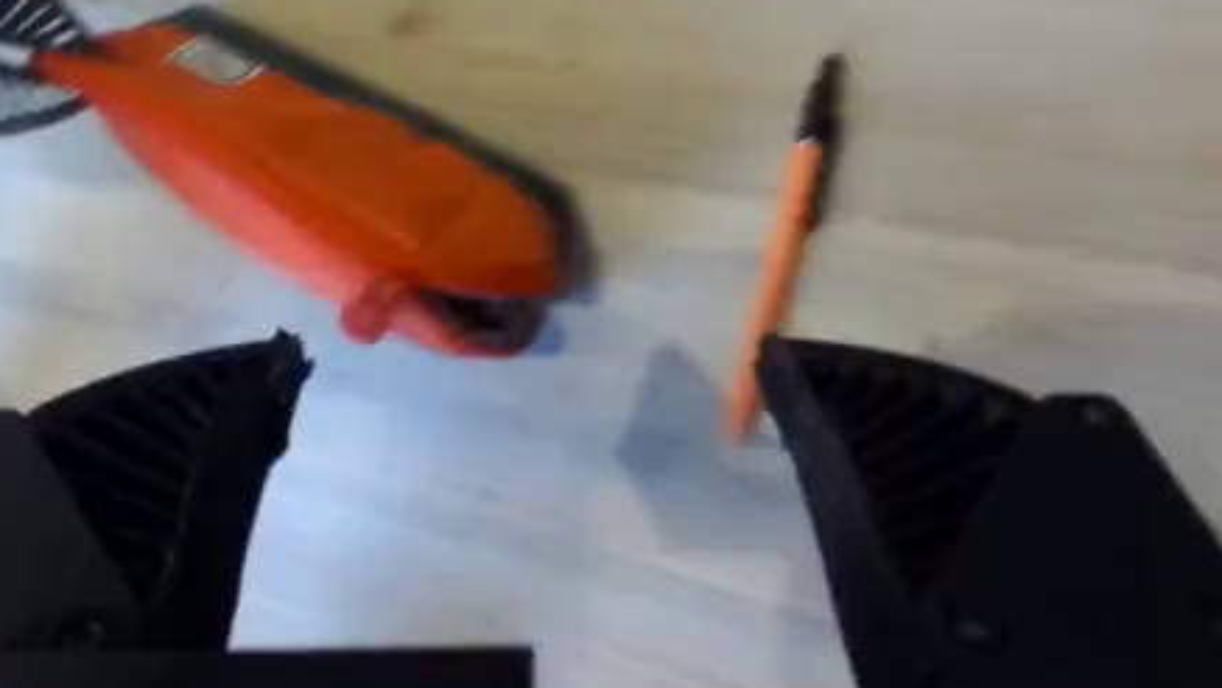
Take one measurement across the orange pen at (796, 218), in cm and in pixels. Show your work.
True size ≈ 14.7 cm
Endpoints: (739, 438), (839, 56)
Apparent size = √((839 - 739)² + (438 - 56)²) = 395 px
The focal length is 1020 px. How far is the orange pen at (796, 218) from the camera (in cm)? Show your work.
Depth = focal length × true size / apparent size = 1020 × 14.7 / 395 = 38.0 cm
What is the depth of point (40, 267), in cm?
50.9
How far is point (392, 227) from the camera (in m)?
0.358
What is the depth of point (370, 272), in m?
0.354
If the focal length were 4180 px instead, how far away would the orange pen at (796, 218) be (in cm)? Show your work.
Depth = focal length × true size / apparent size = 4180 × 14.7 / 395 = 155.6 cm
